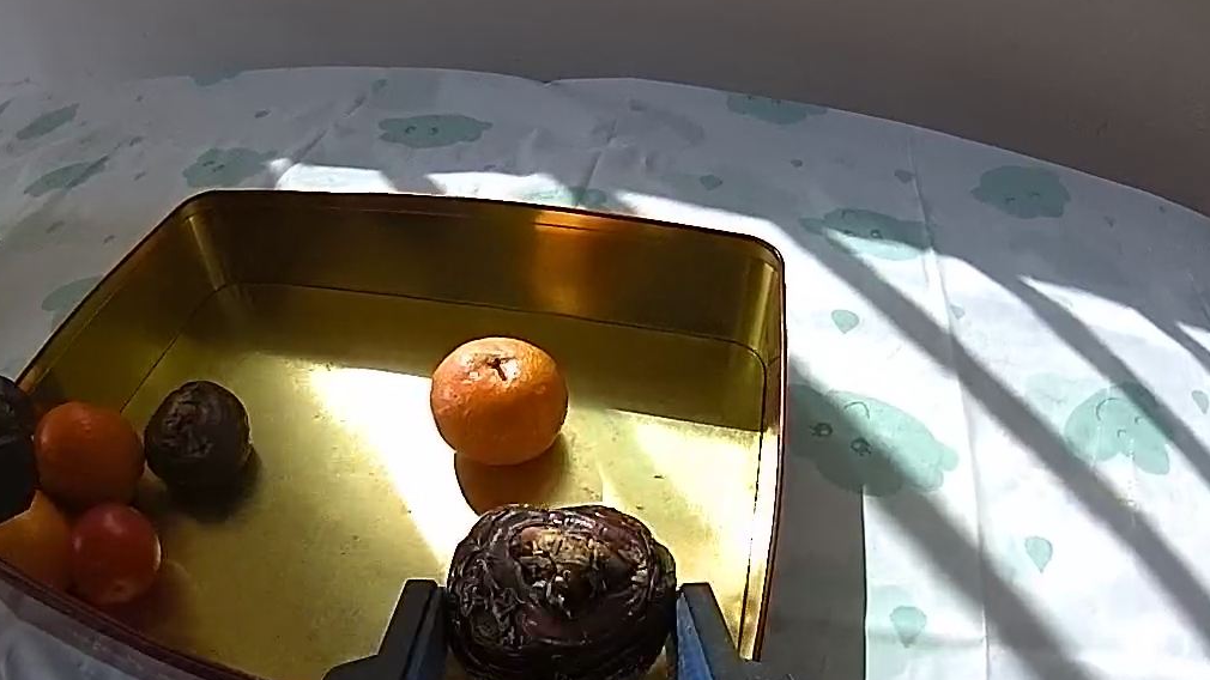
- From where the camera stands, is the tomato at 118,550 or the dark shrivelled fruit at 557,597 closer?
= dark shrivelled fruit
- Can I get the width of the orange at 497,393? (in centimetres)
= 4.1
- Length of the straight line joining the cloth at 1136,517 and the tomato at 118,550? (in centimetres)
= 33.9
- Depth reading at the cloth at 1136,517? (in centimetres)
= 20.3
